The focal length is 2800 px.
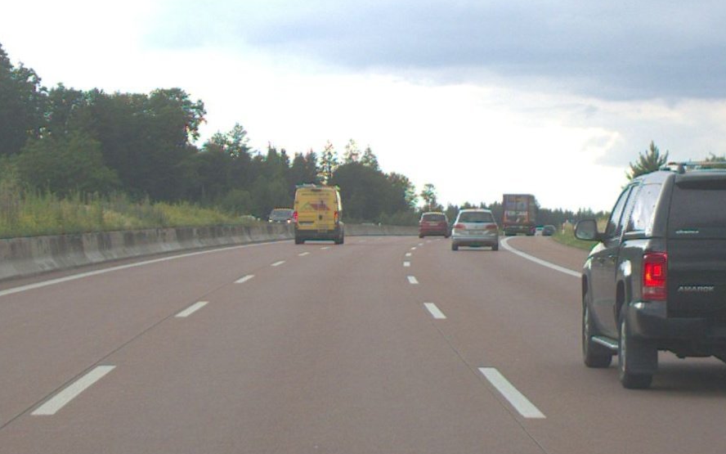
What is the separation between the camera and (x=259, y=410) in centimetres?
2021

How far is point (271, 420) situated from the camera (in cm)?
1942

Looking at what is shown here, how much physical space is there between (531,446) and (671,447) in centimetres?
88

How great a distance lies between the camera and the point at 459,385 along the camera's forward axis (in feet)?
75.7

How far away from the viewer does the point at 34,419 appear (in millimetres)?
19345

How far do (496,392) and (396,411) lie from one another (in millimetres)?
2222

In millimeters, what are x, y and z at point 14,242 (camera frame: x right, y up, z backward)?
(-6821, -302, -54658)

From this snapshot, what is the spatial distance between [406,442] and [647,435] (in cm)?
172

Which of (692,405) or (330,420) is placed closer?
(330,420)

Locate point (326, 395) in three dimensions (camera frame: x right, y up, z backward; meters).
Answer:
(-0.28, -1.30, -21.80)

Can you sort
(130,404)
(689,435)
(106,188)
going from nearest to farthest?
(689,435) < (130,404) < (106,188)

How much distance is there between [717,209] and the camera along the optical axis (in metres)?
20.9

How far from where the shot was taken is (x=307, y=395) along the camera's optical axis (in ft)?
71.5

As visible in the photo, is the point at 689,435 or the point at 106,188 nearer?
the point at 689,435

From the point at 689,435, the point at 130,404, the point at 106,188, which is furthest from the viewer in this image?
the point at 106,188

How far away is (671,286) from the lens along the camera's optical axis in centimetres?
2053

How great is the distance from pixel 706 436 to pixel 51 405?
16.1ft

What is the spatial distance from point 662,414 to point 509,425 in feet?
5.00

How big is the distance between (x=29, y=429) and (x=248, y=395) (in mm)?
3553

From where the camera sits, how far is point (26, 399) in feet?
69.4

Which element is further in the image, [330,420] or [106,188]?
[106,188]

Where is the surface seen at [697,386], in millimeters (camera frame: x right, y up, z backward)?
(2535, -1197, -21241)

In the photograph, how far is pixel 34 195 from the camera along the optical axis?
60.6 metres
